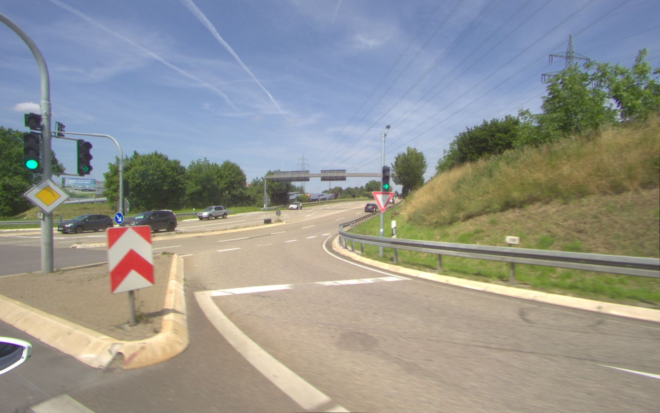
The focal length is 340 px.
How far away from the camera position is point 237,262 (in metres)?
11.4

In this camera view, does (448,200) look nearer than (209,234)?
Yes

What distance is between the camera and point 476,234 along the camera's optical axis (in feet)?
39.9

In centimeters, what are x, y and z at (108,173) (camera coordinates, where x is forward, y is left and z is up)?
(5072, 3338, 570)

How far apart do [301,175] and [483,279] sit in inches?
2314

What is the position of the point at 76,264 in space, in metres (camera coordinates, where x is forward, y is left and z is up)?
(10.32, 7.76, -1.53)

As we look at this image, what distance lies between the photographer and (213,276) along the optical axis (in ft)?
27.7

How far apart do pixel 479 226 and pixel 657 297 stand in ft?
21.4

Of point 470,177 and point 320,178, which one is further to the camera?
point 320,178

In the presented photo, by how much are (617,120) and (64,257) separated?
84.8ft

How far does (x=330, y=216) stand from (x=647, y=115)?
118 feet

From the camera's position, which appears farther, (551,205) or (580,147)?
(580,147)

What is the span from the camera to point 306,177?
64.9 m

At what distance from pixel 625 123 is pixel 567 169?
7.43m

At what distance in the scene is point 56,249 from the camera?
15.5 meters

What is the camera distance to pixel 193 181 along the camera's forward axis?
59.0 metres

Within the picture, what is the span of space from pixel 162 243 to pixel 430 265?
14.3m

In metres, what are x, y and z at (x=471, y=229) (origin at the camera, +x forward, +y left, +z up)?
(12.76, -5.34, -0.62)

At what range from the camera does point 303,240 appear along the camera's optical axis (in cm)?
2128

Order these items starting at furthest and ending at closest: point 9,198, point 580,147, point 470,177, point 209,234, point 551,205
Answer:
point 9,198 → point 209,234 → point 470,177 → point 580,147 → point 551,205

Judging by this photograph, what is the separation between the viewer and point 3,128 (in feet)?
172

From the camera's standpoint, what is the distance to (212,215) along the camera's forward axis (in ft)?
145

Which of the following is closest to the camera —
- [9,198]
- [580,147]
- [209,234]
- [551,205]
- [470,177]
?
[551,205]
